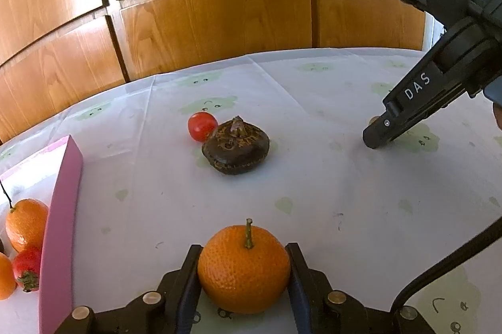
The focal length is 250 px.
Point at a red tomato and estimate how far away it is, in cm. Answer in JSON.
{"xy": [202, 127], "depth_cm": 19.9}
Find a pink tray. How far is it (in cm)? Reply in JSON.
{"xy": [65, 212], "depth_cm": 13.8}
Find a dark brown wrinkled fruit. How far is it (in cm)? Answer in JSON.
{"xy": [236, 150], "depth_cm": 16.4}
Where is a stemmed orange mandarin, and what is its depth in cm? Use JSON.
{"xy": [244, 270], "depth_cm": 8.7}
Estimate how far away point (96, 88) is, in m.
0.38
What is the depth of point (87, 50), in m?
0.33
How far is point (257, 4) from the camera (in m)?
0.36
